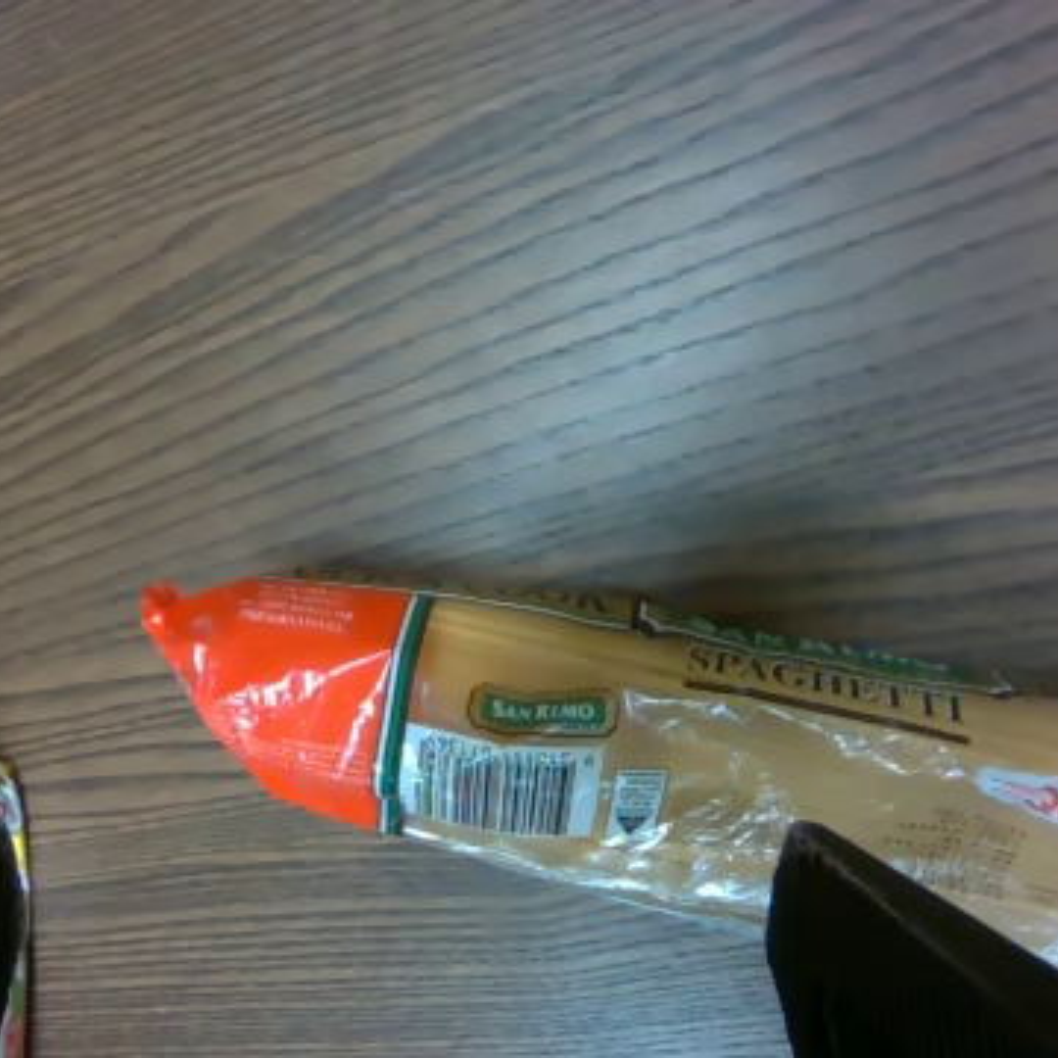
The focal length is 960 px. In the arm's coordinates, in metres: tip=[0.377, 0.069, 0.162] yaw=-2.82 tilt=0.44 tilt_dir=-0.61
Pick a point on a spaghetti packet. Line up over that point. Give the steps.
Spaghetti packet: at (586, 736)
Spot straight below the gripper: (541, 639)
Offset right in the picture ≈ 0.010 m
Offset up in the picture ≈ -0.019 m
Picture right, in the arm's axes = (cos(yaw), sin(yaw)) = (cos(-2.82), sin(-2.82)) = (-0.949, -0.316)
Picture up, in the arm's axes = (-sin(yaw), cos(yaw)) = (0.316, -0.949)
Move = offset right × picture right + offset up × picture up = 0.010 × (-0.949, -0.316) + (-0.019) × (0.316, -0.949) = (-0.015, 0.015) m
Goal = tip + move = (0.377, 0.069) + (-0.015, 0.015) = (0.362, 0.084) m
Length of the move = √((-0.015)² + 0.015²) = 0.021 m
Lined up to begin with (within 0.02 m)? 0.021 ≥ 0.02, so no
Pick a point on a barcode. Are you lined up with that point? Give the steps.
Barcode: at (512, 792)
Spot straight below the gripper: (541, 639)
Offset right in the picture ≈ -0.006 m
Offset up in the picture ≈ -0.033 m
Picture right, in the arm's axes = (cos(yaw), sin(yaw)) = (cos(-2.82), sin(-2.82)) = (-0.949, -0.316)
Picture up, in the arm's axes = (-sin(yaw), cos(yaw)) = (0.316, -0.949)
Move = offset right × picture right + offset up × picture up = -0.006 × (-0.949, -0.316) + (-0.033) × (0.316, -0.949) = (-0.005, 0.033) m
Goal = tip + move = (0.377, 0.069) + (-0.005, 0.033) = (0.372, 0.102) m
Length of the move = √((-0.005)² + 0.033²) = 0.033 m
Lined up (within 0.02 m)? 0.033 ≥ 0.02, so no
